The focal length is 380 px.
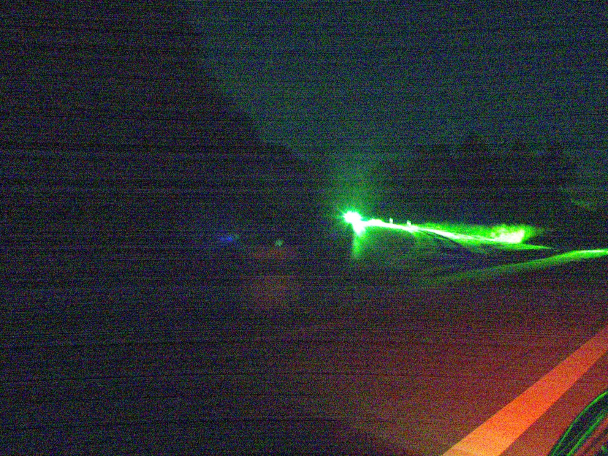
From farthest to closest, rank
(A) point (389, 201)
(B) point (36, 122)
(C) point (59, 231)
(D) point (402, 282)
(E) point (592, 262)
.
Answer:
(A) point (389, 201) → (E) point (592, 262) → (C) point (59, 231) → (B) point (36, 122) → (D) point (402, 282)

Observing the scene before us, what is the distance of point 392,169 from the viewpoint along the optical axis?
79.7 meters

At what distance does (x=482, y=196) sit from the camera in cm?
6821

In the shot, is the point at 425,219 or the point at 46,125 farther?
the point at 425,219

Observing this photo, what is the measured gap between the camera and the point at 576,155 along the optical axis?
67.3m

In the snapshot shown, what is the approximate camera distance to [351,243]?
2818cm

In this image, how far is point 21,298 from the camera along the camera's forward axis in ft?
27.4

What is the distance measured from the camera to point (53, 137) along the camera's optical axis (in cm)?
1288

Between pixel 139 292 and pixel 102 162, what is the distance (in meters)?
7.59

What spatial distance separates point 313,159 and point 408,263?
31894 millimetres

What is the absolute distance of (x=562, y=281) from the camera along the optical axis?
34.6ft

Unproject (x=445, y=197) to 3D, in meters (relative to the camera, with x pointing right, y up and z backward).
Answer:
(25.56, 5.32, -69.32)

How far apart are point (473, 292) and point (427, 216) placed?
2631 inches

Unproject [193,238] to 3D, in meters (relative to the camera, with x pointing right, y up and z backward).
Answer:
(-5.63, -0.52, -19.03)

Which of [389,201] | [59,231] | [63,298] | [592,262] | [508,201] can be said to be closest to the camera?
[63,298]

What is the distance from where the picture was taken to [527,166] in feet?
232

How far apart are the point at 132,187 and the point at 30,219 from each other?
4250 millimetres

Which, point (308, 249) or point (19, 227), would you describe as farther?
point (308, 249)

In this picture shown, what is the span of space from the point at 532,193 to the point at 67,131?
241ft

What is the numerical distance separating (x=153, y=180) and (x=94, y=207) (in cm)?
263

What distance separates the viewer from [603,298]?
8145mm

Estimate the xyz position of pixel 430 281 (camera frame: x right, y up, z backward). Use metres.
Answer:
(3.32, -1.34, -10.05)

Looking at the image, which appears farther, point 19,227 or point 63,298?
point 19,227
